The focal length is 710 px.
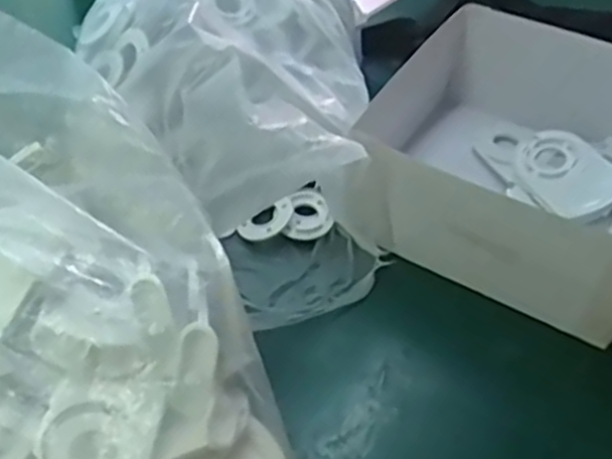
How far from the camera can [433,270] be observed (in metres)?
0.511

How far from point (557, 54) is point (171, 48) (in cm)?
31.8

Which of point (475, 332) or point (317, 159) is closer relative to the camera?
point (317, 159)

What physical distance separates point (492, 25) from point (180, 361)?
1.321 feet

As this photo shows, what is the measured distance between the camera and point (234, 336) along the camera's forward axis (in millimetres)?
401

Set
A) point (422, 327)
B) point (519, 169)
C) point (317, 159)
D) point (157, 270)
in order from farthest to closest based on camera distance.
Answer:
point (519, 169), point (422, 327), point (317, 159), point (157, 270)

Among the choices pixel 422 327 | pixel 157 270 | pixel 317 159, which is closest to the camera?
pixel 157 270

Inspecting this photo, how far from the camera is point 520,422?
0.444 metres

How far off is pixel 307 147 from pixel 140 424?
192 millimetres

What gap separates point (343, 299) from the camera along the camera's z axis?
1.586 feet

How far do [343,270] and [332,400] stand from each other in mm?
101

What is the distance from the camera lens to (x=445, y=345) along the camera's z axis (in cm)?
47.9

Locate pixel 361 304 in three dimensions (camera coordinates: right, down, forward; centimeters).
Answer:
(3.7, 5.1, 48.3)

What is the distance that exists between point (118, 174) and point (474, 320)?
0.261m

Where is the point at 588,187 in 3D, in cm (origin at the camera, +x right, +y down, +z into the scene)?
(20.0, -3.0, 52.0)

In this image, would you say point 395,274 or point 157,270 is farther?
point 395,274

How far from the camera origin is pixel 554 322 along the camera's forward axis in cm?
48.1

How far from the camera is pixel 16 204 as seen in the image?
39.3 cm

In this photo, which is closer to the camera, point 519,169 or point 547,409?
point 547,409

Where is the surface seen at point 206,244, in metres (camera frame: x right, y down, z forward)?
(-0.058, 0.008, 0.410)

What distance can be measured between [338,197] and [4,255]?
0.782ft

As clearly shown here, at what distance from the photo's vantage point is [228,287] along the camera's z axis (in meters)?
0.400

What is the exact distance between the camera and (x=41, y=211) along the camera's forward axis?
1.285 feet
